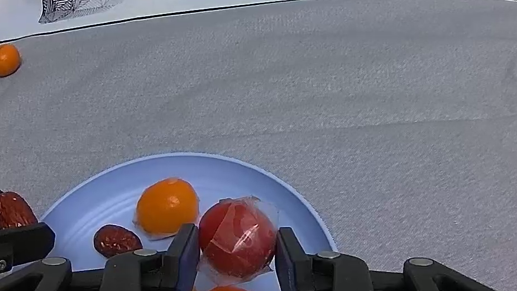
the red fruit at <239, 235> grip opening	0.025 metres
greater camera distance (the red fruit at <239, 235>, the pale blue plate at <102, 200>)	the pale blue plate
